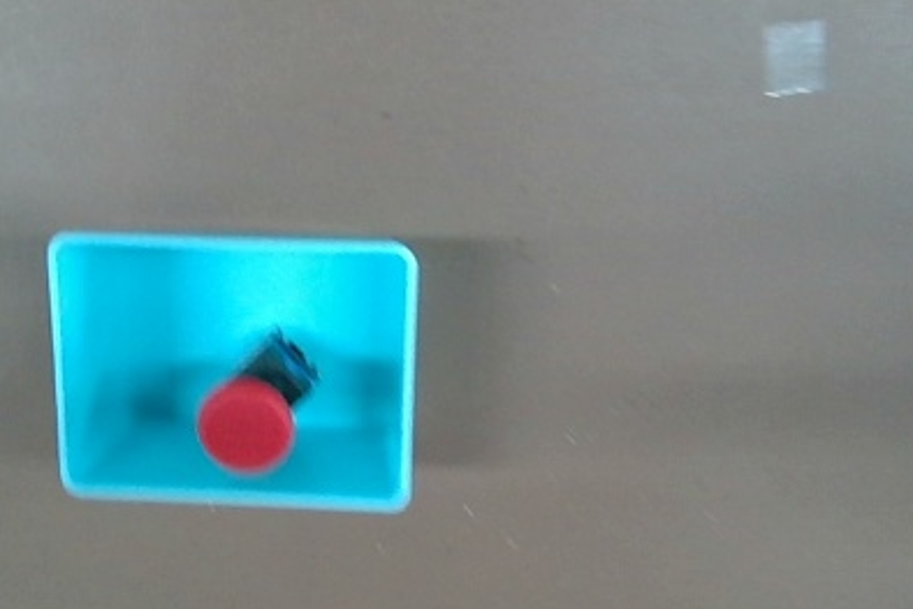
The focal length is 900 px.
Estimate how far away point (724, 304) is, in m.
0.406
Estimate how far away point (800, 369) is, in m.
0.410
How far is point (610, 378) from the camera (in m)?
0.417
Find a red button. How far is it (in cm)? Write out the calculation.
Pixel: (246, 424)
Edge pixels: (213, 393), (282, 462)
Size in the image = √((282 - 213)² + (462 - 393)²) = 98 px
Real size ≈ 3.8 cm
Depth = focal length · real size / size in the image = 900 · 3.8 / 98 = 34.9 cm
